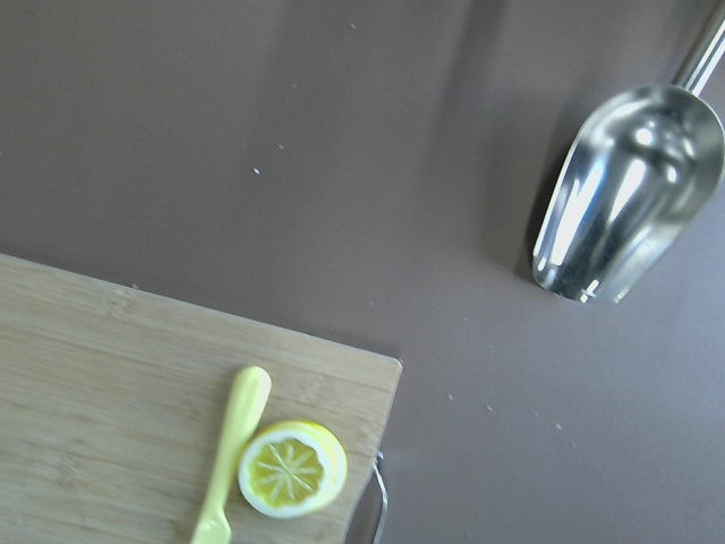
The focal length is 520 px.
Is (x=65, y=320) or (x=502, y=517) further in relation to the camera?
(x=502, y=517)

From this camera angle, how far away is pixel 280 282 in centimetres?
35.6

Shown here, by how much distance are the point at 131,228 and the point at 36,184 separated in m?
0.068

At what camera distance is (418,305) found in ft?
1.191

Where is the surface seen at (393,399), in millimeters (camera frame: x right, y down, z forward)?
(21, 89, 362)

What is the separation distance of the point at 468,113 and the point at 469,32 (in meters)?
0.057

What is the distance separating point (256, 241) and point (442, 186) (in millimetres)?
133

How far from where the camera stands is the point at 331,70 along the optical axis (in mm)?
358

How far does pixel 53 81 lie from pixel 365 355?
0.898 feet

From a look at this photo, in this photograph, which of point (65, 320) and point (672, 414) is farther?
point (672, 414)

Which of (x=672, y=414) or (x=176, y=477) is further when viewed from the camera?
(x=672, y=414)

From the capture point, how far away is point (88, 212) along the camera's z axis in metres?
0.347

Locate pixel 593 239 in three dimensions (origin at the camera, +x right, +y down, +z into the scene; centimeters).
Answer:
(15.3, -2.0, 34.9)

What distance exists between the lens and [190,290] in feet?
1.154

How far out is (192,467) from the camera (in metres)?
0.336

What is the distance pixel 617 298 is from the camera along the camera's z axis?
1.201 feet

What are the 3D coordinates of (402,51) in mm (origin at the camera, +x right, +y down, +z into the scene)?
(27, -151, 362)

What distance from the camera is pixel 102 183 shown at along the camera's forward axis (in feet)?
1.139

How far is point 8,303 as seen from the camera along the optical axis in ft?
1.074

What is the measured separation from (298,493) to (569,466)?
19.2cm

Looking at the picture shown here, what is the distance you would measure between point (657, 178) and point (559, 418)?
0.578 ft
